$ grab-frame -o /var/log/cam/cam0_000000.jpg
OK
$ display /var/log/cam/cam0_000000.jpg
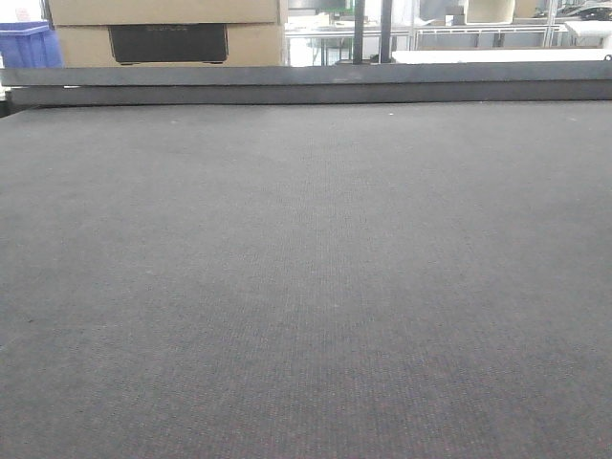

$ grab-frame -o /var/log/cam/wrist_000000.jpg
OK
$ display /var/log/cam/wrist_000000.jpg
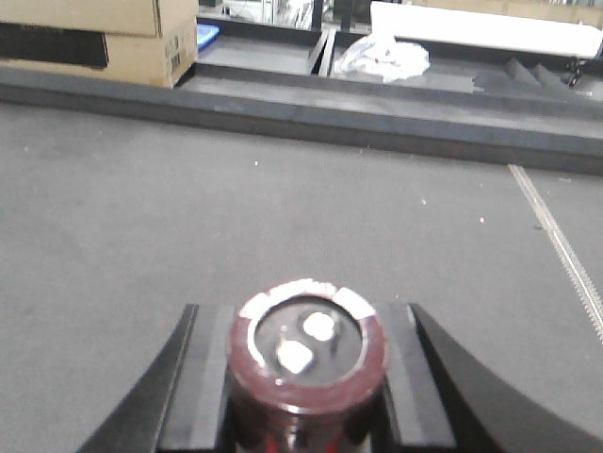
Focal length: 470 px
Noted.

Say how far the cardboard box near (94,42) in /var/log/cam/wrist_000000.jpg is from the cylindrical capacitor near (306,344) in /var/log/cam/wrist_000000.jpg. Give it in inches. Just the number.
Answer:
37.7
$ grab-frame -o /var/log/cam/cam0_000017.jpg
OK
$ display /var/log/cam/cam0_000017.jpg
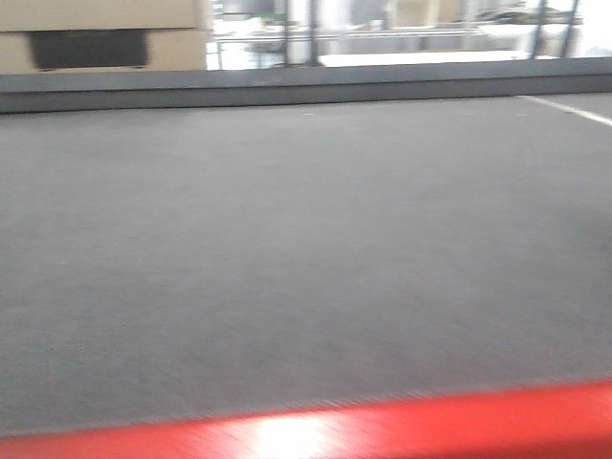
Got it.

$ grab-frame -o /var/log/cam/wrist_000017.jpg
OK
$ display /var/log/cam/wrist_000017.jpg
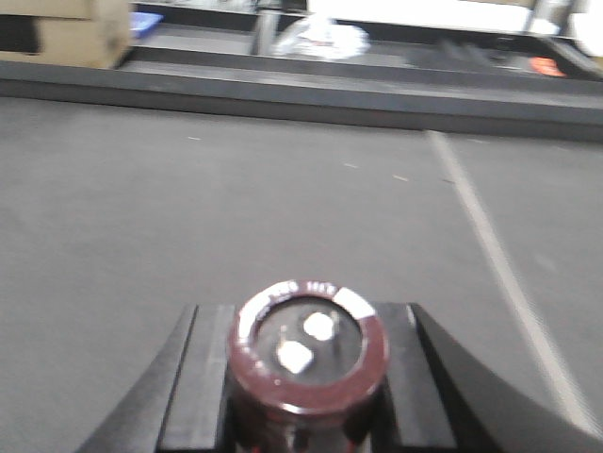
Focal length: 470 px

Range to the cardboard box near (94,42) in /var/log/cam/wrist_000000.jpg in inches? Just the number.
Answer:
35.0
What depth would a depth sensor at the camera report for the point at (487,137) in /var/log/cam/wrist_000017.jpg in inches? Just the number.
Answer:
39.0
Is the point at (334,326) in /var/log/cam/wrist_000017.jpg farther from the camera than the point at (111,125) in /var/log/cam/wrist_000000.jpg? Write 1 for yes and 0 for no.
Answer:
0
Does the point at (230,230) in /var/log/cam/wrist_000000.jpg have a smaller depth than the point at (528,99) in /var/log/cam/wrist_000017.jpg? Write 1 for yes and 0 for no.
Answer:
1
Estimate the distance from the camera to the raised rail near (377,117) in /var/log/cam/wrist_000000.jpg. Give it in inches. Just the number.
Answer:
34.8
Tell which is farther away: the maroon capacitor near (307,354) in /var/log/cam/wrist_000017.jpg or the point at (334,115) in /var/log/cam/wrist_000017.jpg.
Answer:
point at (334,115) in /var/log/cam/wrist_000017.jpg
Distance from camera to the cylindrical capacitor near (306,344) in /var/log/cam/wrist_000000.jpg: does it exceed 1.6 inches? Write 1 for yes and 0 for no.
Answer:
1
